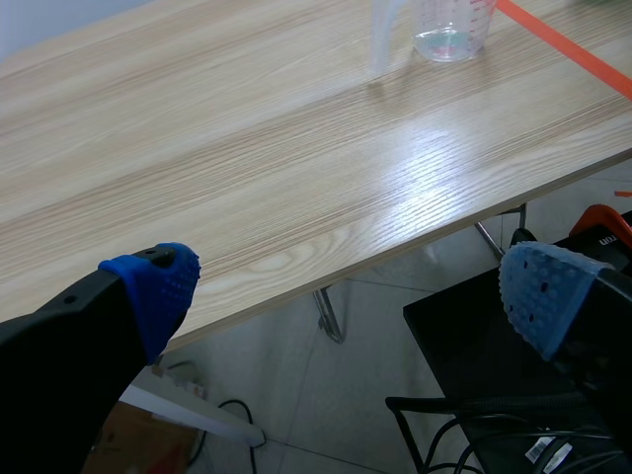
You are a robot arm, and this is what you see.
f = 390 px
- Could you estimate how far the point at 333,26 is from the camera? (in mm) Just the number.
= 490
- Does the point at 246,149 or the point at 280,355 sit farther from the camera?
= point at 280,355
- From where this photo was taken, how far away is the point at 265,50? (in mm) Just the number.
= 488
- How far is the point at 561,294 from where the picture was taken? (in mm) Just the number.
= 90
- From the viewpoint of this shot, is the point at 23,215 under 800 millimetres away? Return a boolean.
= true
